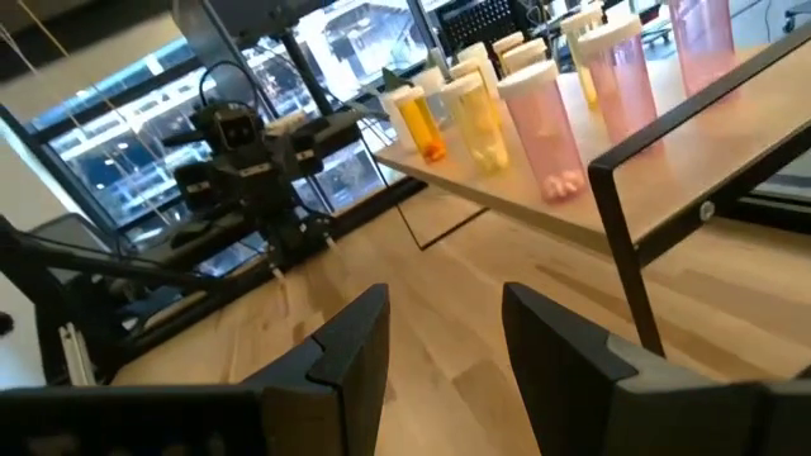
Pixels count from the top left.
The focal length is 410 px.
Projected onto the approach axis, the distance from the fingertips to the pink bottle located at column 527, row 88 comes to 0.11 m.
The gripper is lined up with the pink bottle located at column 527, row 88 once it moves 0.04 m right and 0.05 m up.
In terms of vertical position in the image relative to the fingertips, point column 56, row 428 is further down.
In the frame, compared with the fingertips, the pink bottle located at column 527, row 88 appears higher.
